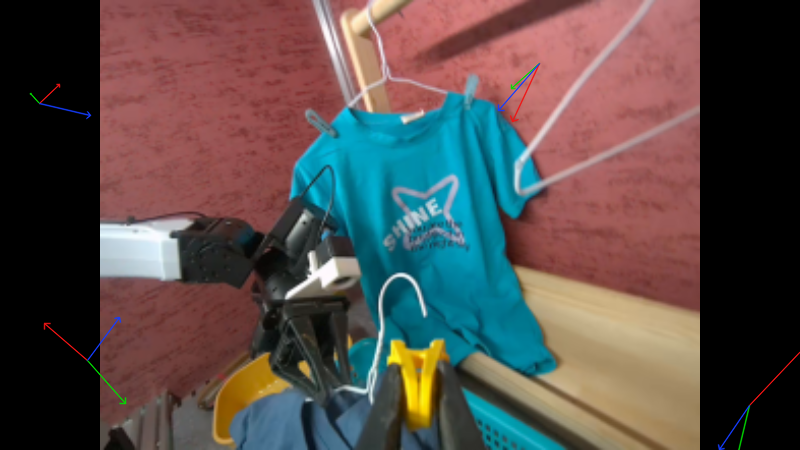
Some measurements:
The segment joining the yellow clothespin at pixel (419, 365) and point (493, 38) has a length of 0.57 metres.
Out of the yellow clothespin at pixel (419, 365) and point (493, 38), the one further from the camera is point (493, 38).
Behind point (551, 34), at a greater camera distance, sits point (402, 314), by 0.18 metres.
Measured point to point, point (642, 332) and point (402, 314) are 0.42 metres apart.
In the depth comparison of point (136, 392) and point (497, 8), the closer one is point (497, 8).
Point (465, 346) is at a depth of 0.47 metres.
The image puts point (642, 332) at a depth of 0.44 metres.
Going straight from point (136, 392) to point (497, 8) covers 1.06 metres.
